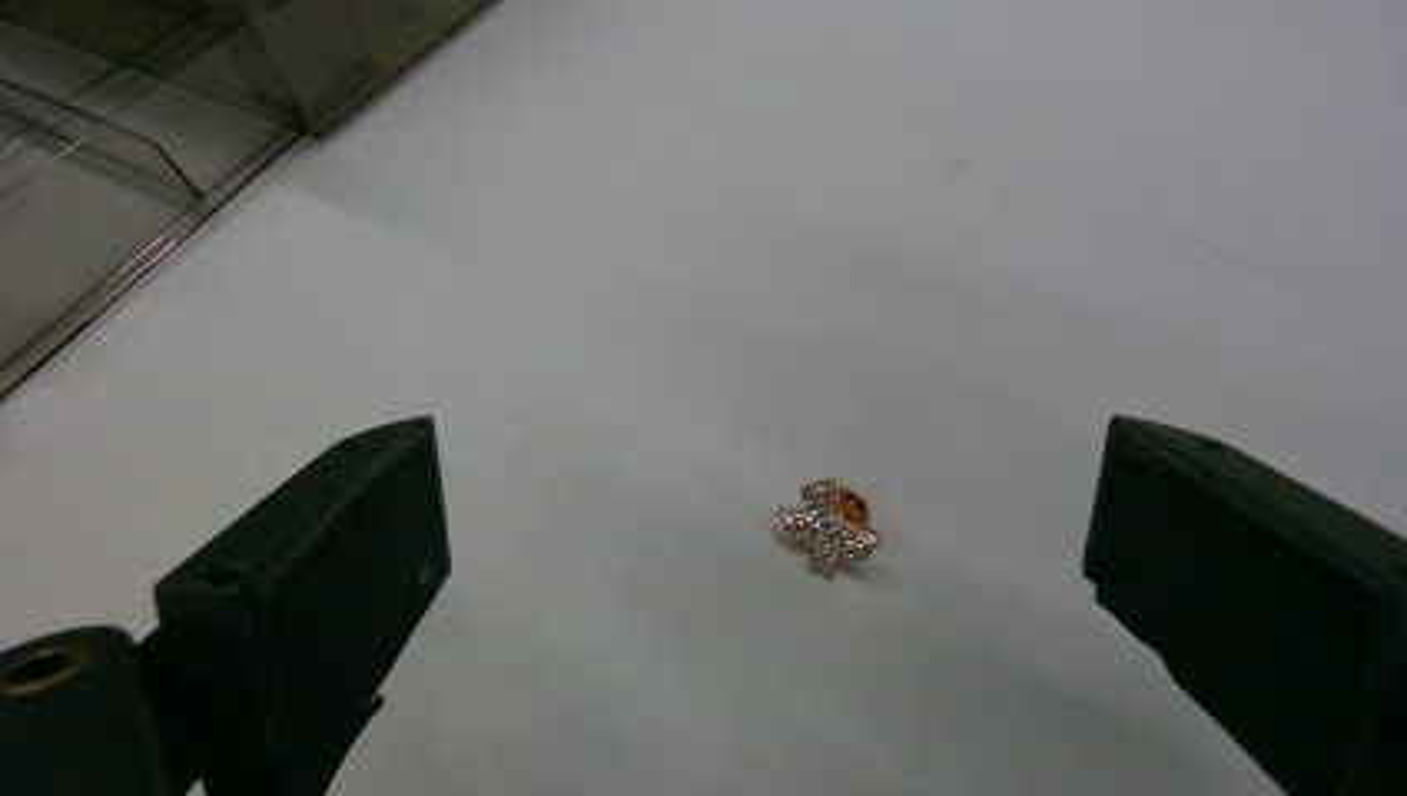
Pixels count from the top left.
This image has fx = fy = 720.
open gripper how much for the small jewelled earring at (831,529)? 17 mm.
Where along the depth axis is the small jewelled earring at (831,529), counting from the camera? 123 mm.
